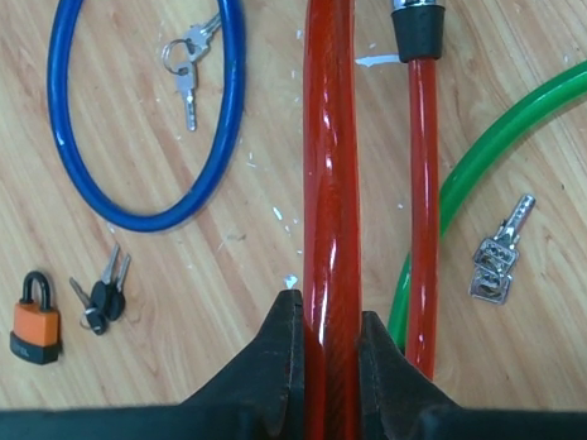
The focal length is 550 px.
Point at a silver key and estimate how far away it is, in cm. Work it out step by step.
Position in the image: (186, 70)
Edge pixels: (184, 62), (186, 120)
Size in the image = √((186 - 184)² + (120 - 62)²) = 58 px
Actual size ≈ 3.5 cm
Distance = focal length × actual size / size in the image = 550 × 3.5 / 58 = 33.2 cm
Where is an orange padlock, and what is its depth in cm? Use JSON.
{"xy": [33, 338], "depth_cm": 43.8}
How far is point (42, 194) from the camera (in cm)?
43.1
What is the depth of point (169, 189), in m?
0.363
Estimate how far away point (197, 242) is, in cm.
35.8
